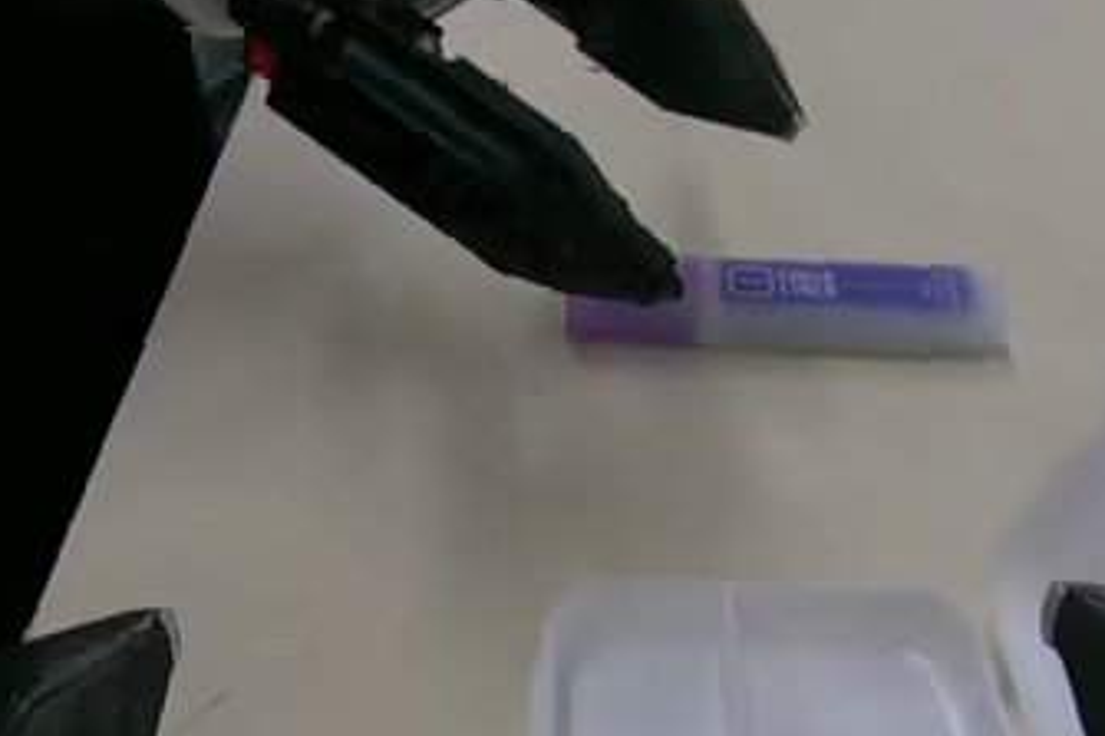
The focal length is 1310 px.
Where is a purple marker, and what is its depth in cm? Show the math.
Location: (760, 305)
Opposite edges: (784, 352), (787, 263)
Size in pixels = √((787 − 784)² + (352 − 263)²) = 89 px
True size ≈ 2.4 cm
Depth = focal length × true size / size in pixels = 1310 × 2.4 / 89 = 35.3 cm
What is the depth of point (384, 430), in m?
0.323
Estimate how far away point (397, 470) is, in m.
0.313
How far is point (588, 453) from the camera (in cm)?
31.3
